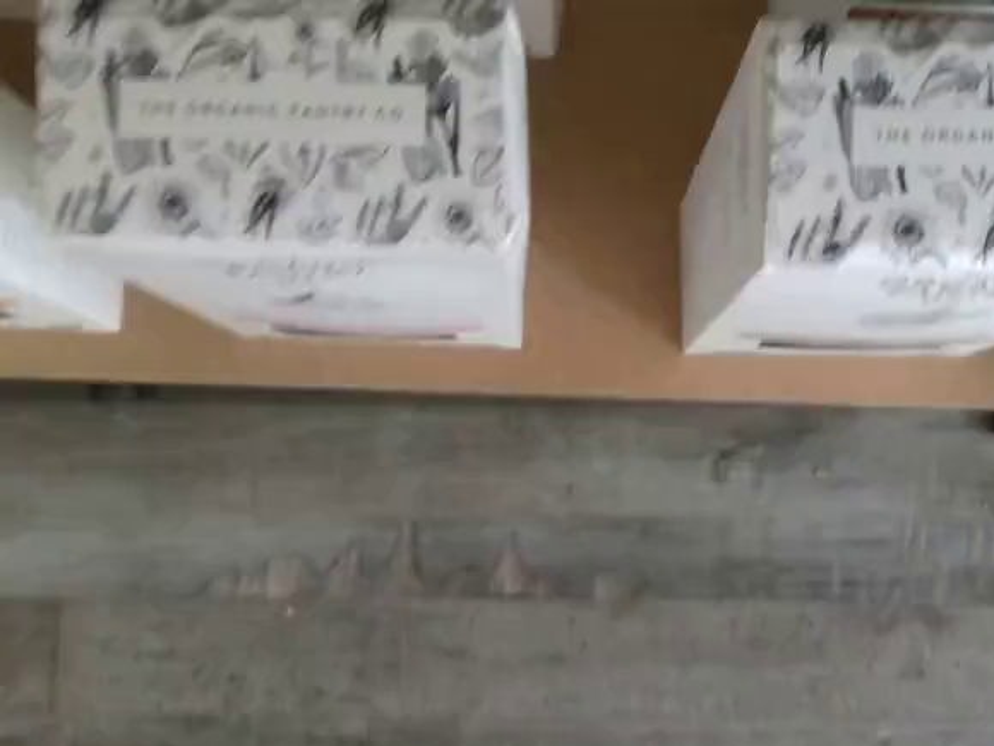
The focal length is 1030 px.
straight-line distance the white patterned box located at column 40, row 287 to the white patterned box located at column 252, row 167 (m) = 0.155
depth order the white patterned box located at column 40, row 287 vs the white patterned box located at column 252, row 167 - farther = white patterned box located at column 40, row 287
